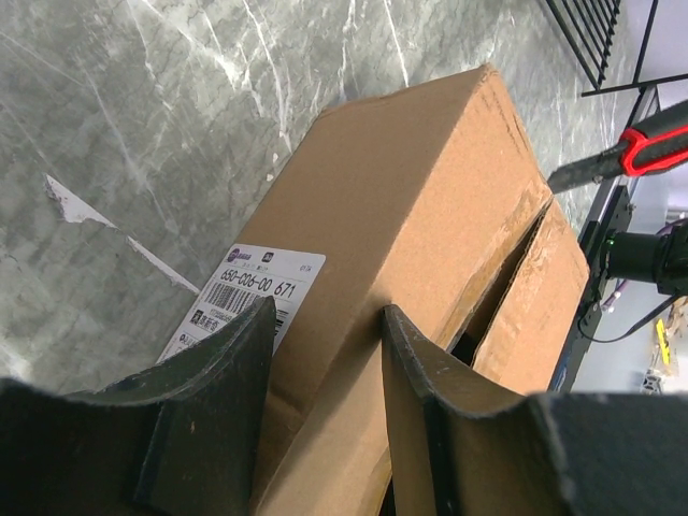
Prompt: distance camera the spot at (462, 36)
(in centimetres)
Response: Approximately 31.6 cm.

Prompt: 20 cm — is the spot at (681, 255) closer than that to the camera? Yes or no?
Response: No.

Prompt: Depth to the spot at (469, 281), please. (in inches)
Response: Approximately 6.9 in.

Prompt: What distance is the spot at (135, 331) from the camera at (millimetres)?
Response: Approximately 188 mm.

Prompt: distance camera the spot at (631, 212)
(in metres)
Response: Approximately 0.616 m.

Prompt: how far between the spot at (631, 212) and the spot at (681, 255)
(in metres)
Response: Approximately 0.164 m.

